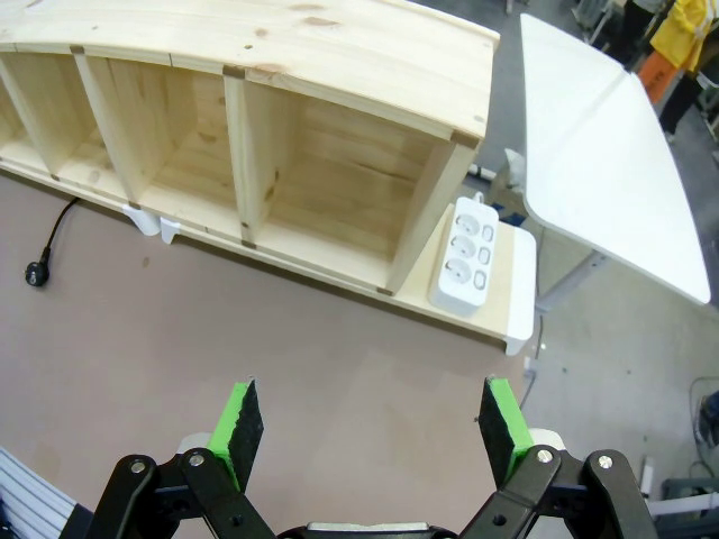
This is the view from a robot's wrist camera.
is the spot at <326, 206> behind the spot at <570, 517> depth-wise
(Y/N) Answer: Y
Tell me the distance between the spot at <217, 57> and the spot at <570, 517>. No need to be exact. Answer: around 36 cm
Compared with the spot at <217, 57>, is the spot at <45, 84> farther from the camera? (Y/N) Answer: Y
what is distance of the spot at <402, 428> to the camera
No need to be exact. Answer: around 51 cm
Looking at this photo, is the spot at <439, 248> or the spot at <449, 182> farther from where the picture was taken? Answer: the spot at <439, 248>
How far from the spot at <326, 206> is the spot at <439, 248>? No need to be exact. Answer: around 17 cm
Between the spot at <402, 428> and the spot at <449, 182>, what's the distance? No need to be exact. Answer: around 33 cm
